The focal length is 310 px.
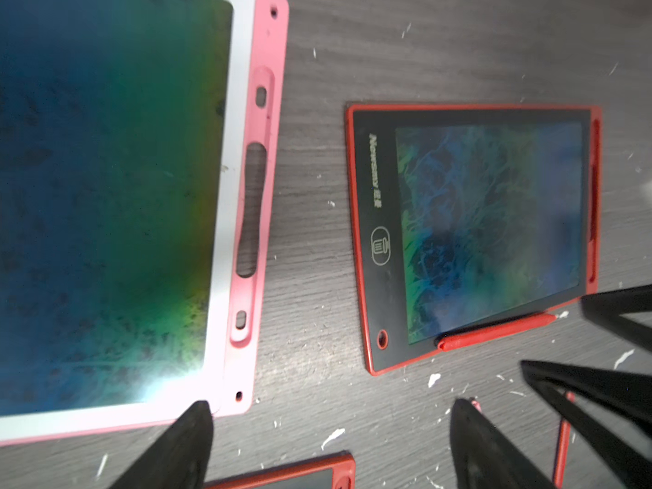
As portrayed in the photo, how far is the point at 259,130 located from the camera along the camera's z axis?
0.144 meters

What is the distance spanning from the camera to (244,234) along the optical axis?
0.482ft

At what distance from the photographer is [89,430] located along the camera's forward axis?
125 millimetres

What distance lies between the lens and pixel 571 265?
9.75 inches

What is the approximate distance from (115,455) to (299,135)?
0.162 m

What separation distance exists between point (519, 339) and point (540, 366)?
9.3cm

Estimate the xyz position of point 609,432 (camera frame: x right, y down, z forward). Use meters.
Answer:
(0.128, 0.080, 0.140)

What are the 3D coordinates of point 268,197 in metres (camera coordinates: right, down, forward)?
(-0.028, -0.021, 0.148)

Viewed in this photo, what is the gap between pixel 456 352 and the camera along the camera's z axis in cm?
21.1

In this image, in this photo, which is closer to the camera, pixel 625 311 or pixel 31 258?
pixel 31 258

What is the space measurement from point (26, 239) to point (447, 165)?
20.5 centimetres

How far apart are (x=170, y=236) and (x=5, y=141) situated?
0.061 metres

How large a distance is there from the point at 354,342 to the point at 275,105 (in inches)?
4.94

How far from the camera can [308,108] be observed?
0.507 ft

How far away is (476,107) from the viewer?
195 mm

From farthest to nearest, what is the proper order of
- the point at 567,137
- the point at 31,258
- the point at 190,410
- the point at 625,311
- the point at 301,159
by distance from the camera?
the point at 567,137 > the point at 625,311 > the point at 301,159 > the point at 31,258 > the point at 190,410

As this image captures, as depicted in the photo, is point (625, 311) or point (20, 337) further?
point (625, 311)

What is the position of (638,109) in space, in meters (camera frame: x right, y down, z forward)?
(0.273, -0.110, 0.273)

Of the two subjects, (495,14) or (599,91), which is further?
(599,91)

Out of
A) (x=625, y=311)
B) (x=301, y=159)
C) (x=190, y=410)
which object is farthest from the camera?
(x=625, y=311)

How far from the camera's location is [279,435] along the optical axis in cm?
16.3

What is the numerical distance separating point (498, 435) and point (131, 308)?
0.137 metres

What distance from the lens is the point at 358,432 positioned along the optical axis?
0.603ft
